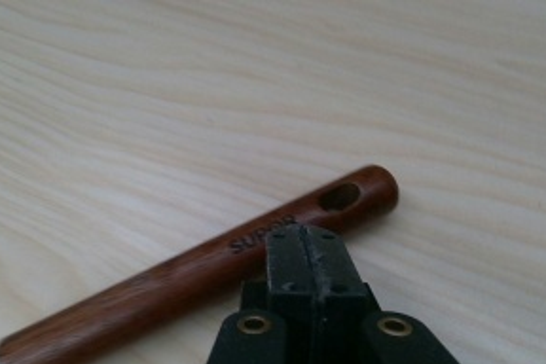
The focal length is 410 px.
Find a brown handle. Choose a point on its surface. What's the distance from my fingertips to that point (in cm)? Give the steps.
Where the fingertips would meet: at (291, 251), depth ≈ 11.2 cm
Brown handle: at (148, 298), depth ≈ 12.0 cm
Ahead = object depth − fingertip depth = 12.0 − 11.2 = 0.8 cm
Right of the fingertips ≈ -4.1 cm
Down from the fingertips ≈ 1.4 cm
Straight-line distance = √(ahead² + right² + down²) = √(0.8² + (-4.1)² + 1.4²) = 4.4 cm
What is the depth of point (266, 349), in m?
0.06
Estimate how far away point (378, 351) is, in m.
0.06
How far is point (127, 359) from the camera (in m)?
0.12
